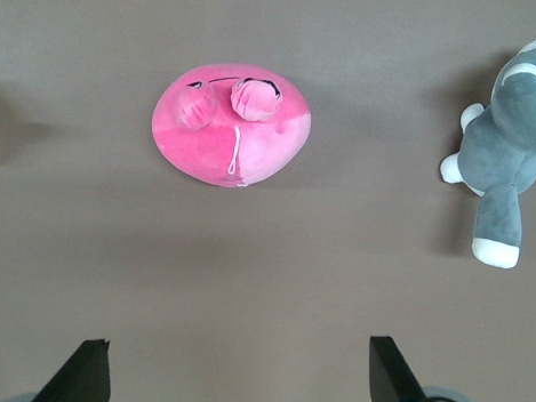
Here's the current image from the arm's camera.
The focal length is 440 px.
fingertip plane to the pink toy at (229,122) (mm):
315
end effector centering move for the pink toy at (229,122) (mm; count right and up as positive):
(-28, 89)
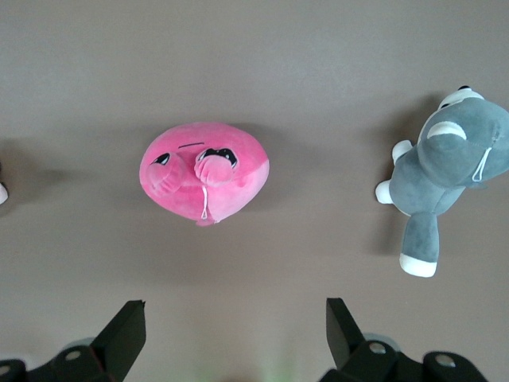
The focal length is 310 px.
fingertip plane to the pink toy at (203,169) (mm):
192
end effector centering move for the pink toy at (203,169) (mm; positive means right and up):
(-46, 64)
